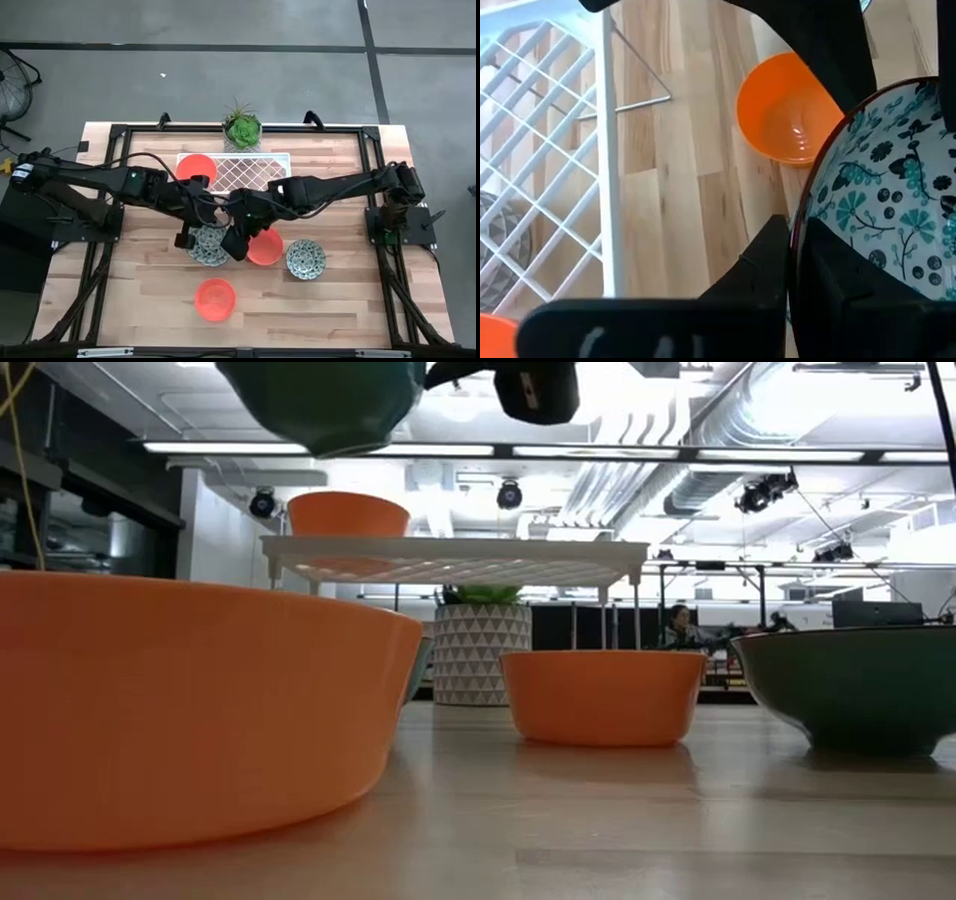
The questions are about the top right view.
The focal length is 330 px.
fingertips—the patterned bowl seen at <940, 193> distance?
Approximately 0.076 m

